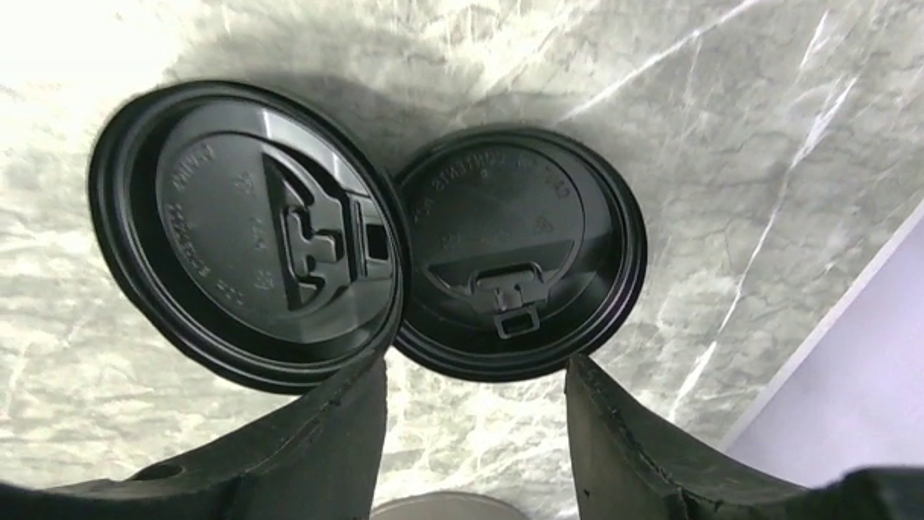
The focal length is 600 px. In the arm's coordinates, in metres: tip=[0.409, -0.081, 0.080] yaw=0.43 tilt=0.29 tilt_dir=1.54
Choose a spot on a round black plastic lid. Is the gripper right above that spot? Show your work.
Round black plastic lid: at (525, 224)
Where the gripper would land: (459, 245)
Error right in the picture ≈ 0.022 m
Error up in the picture ≈ 0.007 m
Picture right, in the arm's axes = (cos(yaw), sin(yaw)) = (cos(0.43), sin(0.43)) = (0.909, 0.417)
Picture up, in the arm's axes = (-sin(yaw), cos(yaw)) = (-0.417, 0.909)
Move = error right · picture right + error up · picture up = 0.022 · (0.909, 0.417) + 0.007 · (-0.417, 0.909) = (0.017, 0.016) m
Goal = tip + move = (0.409, -0.081) + (0.017, 0.016) = (0.426, -0.065) m
Distance to move = √(0.017² + 0.016²) = 0.023 m
Lined up (within 0.02 m)? 0.023 ≥ 0.02, so no
